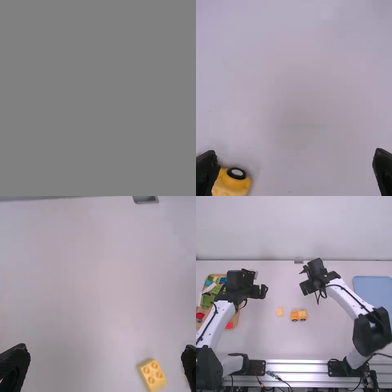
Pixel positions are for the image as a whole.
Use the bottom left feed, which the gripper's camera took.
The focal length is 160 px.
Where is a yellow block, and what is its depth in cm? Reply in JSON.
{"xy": [152, 375], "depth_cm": 25.8}
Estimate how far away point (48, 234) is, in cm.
32.8
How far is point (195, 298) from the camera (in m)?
0.33
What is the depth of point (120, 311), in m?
0.30
